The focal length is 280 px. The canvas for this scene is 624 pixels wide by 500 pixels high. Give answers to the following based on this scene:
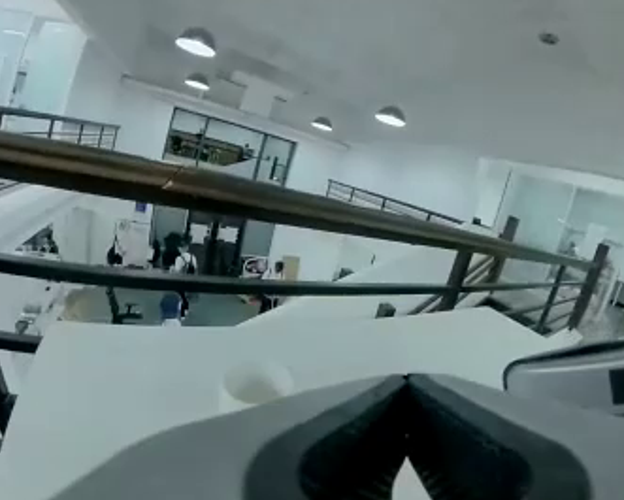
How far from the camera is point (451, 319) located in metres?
0.78

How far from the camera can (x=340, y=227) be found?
70.9cm

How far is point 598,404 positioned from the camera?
0.09m

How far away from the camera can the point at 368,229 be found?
0.74m

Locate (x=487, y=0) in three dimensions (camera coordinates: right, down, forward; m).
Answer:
(1.708, -2.829, 2.103)

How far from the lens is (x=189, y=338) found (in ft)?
1.59

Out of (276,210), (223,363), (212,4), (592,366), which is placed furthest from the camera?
(212,4)

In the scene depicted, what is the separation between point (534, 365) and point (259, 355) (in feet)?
1.42

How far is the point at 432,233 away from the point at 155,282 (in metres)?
0.75

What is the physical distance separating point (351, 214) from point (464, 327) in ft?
1.55

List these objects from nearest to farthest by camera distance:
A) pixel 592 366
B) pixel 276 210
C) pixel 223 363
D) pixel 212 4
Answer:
1. pixel 592 366
2. pixel 223 363
3. pixel 276 210
4. pixel 212 4

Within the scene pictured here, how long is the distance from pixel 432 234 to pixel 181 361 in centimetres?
73.8

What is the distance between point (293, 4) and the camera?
3400mm

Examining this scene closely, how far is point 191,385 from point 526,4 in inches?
154.46

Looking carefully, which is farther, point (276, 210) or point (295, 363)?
point (276, 210)

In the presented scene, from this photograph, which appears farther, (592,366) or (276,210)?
(276,210)

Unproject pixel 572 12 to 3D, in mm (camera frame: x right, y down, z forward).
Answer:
(2450, -2557, 1558)

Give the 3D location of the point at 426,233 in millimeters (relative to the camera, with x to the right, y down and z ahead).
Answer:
(349, -52, 825)

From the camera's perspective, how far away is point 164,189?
1.763 ft

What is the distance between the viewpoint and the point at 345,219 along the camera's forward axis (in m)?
0.70

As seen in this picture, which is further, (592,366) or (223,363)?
(223,363)

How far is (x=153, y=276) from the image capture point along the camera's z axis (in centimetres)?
60.1

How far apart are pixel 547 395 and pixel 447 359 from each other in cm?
50.1
